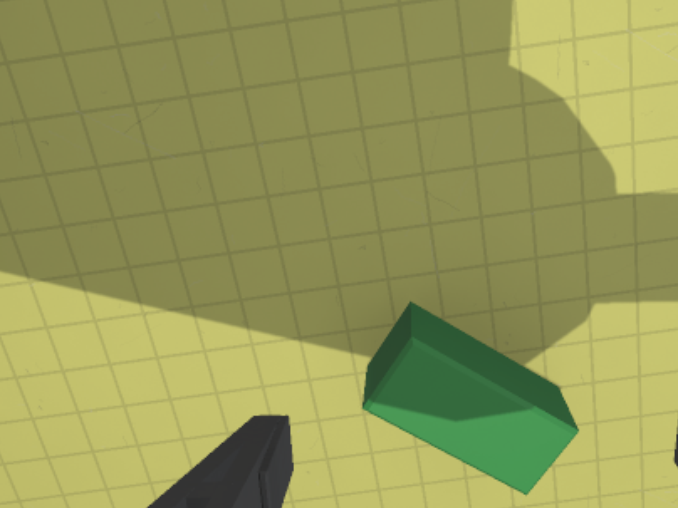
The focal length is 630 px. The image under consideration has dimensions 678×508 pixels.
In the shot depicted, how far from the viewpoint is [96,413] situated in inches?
8.62

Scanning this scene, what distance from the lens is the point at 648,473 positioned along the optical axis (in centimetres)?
20.7

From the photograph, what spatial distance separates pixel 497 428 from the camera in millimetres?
175

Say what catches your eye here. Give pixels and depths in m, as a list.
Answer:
- block (467, 399): 0.173 m

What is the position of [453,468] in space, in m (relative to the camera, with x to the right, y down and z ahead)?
(0.041, 0.075, 0.213)

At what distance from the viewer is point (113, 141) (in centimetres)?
19.1

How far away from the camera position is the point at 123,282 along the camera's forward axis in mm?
204

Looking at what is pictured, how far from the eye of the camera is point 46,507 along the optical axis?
0.763ft

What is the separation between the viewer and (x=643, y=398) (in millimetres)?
198

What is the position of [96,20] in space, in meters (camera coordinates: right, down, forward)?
(-0.063, -0.062, 0.182)

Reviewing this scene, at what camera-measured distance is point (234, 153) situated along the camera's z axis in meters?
0.188
